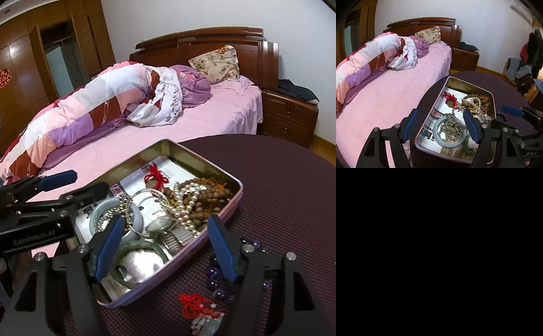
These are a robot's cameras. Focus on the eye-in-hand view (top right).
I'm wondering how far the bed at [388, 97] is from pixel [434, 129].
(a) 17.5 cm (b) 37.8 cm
b

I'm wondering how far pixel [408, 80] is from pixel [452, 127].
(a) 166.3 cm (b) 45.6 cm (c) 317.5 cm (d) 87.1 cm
b

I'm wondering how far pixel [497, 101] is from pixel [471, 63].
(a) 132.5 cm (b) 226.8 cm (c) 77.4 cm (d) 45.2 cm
a

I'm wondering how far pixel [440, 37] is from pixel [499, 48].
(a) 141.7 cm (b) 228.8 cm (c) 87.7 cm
a

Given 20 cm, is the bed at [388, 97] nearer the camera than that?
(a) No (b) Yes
a

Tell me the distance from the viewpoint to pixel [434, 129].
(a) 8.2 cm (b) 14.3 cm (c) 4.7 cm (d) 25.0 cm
b

